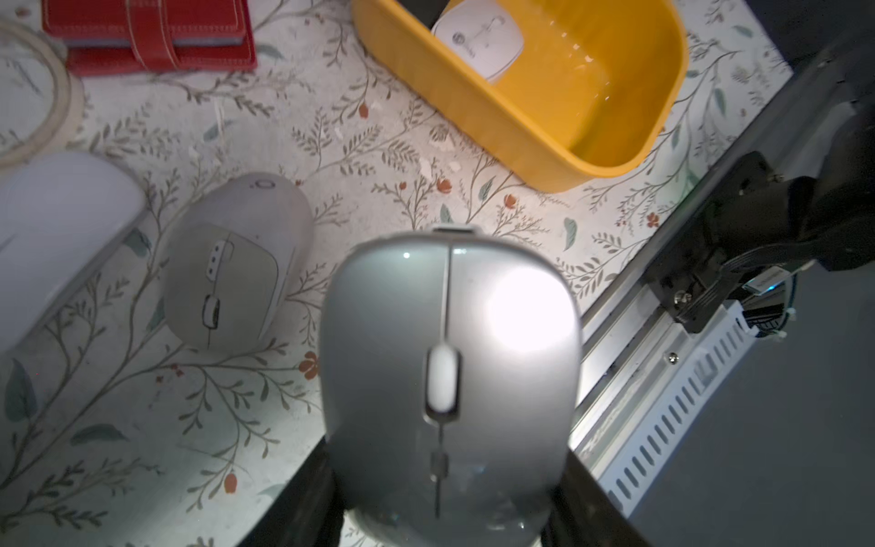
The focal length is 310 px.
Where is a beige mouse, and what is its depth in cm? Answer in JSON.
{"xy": [236, 265], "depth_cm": 16.5}
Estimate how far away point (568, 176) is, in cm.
21.1
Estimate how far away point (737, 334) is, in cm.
29.0
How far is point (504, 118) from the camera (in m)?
0.197
